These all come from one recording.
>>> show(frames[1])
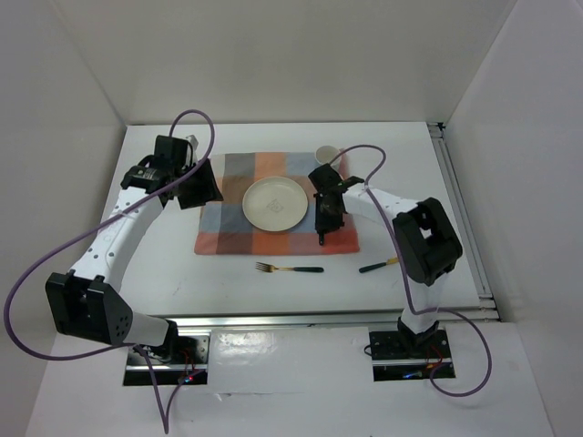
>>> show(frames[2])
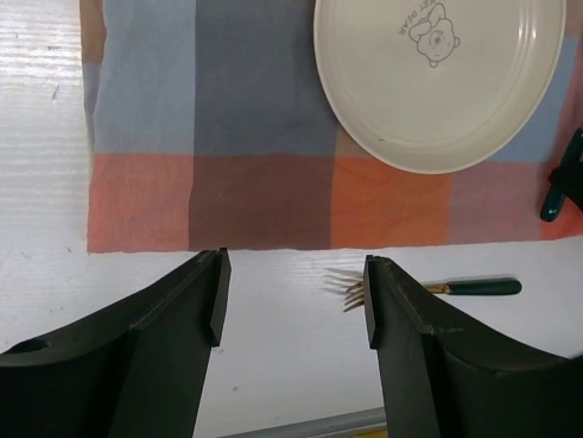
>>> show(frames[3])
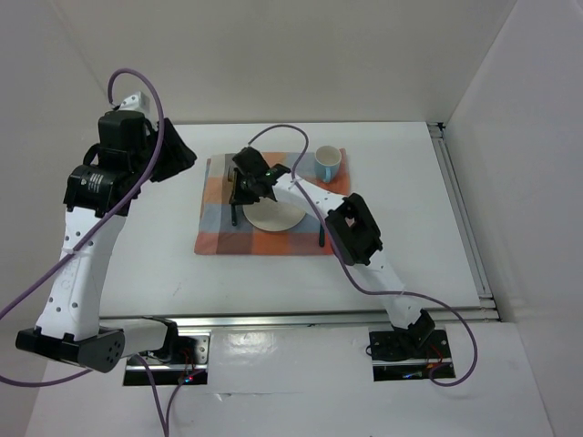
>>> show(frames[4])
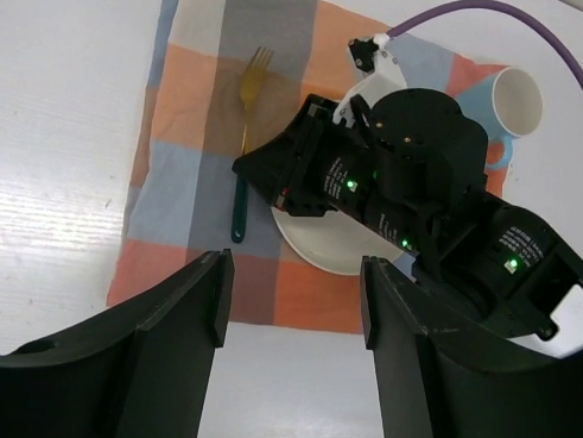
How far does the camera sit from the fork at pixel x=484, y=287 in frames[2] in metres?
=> 0.418 meters.
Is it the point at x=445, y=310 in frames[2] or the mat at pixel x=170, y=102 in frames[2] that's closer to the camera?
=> The point at x=445, y=310 in frames[2].
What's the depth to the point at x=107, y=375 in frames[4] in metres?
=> 0.071 meters.
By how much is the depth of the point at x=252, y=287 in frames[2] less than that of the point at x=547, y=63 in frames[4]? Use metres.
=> 0.328 meters.
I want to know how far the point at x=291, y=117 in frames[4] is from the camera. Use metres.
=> 0.522 meters.
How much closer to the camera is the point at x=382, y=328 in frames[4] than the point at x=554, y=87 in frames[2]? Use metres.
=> 0.259 meters.
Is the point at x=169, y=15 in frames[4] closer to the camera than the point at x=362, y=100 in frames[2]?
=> No.
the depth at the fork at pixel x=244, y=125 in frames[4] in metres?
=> 0.501 meters.
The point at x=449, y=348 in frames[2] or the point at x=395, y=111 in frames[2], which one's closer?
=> The point at x=449, y=348 in frames[2].
